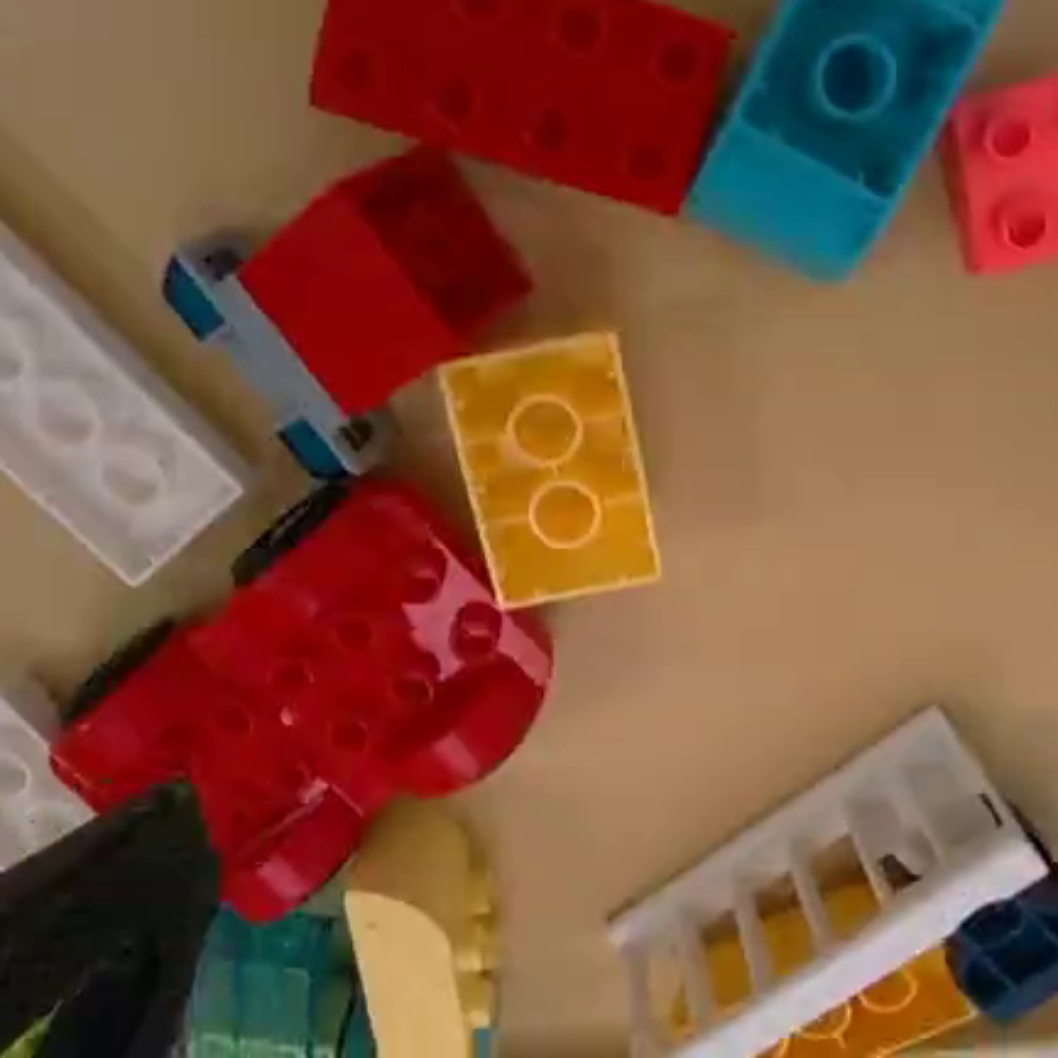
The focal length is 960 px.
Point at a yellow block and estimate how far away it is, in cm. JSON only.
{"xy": [552, 473], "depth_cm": 17.9}
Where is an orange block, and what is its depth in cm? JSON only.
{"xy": [880, 1007], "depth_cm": 21.7}
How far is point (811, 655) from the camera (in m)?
0.215
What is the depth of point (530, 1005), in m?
0.240
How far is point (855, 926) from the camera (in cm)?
19.1
